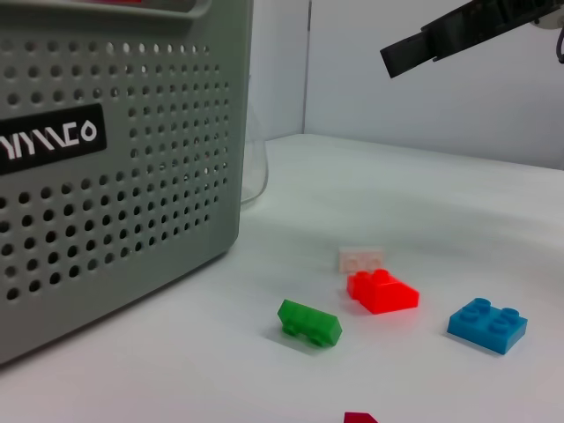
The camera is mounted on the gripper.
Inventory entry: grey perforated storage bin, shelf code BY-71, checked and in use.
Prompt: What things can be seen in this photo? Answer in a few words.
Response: Toy blocks, a grey bin, a black gripper finger, a white surface

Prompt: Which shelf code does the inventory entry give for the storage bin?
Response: The shelf code given for the storage bin is BY-71.

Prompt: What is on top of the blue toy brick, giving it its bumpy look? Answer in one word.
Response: Studs

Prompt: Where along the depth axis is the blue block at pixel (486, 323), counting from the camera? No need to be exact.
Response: 291 mm

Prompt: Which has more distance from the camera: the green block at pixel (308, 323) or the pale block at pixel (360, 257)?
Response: The pale block

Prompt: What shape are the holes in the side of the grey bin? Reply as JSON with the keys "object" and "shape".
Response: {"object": "holes in the grey bin", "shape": "round"}

